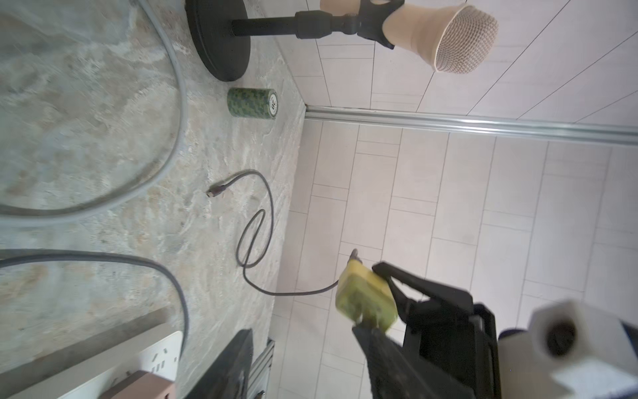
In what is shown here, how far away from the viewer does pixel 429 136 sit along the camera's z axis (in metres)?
0.666

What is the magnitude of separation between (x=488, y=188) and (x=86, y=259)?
829 millimetres

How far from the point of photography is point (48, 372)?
175 mm

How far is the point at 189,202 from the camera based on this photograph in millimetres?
288

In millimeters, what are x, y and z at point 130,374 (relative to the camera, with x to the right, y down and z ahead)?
(-173, 149, 213)

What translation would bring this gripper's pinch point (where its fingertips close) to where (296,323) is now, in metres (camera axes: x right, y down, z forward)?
(-0.044, 0.295, 0.626)

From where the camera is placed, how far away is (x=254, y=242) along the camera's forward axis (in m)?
0.483

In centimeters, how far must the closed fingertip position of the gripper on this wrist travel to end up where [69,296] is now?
21.3

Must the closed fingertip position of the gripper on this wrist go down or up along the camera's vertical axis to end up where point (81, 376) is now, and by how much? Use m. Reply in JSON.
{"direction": "down", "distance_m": 0.076}

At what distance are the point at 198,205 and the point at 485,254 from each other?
2.395 ft

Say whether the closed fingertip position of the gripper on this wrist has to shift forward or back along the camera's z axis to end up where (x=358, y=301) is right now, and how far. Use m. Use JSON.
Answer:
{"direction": "forward", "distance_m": 0.088}

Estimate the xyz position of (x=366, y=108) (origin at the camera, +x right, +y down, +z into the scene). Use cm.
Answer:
(17.0, -28.2, 66.5)

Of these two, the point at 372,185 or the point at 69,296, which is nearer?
the point at 69,296

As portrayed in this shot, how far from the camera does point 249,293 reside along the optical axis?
1.643ft

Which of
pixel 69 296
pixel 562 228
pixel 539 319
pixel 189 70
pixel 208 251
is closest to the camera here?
pixel 539 319

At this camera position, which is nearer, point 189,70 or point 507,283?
point 189,70

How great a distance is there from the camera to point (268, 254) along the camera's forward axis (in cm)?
57.1

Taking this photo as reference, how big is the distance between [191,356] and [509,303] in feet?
2.542

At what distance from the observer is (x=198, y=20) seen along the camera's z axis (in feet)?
0.794

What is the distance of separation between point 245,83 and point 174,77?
14.1 centimetres

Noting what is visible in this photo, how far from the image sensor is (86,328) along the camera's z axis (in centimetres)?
19.5

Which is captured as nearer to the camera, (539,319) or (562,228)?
(539,319)

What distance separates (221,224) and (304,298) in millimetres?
453

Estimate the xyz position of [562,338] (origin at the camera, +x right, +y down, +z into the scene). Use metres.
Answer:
(0.152, 0.072, 0.133)

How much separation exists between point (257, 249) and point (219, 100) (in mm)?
298

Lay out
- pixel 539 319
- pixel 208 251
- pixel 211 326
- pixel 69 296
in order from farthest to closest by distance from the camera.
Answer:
pixel 211 326 > pixel 208 251 > pixel 69 296 > pixel 539 319

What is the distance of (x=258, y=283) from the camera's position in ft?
1.761
